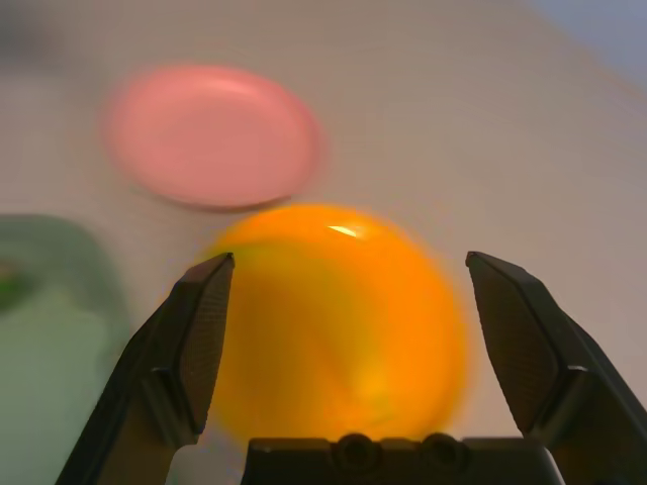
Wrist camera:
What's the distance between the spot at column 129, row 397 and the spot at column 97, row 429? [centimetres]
0.7 cm
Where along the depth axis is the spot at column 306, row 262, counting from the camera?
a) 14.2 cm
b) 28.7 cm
b
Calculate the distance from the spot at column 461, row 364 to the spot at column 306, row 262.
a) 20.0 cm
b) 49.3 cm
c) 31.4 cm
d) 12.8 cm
d
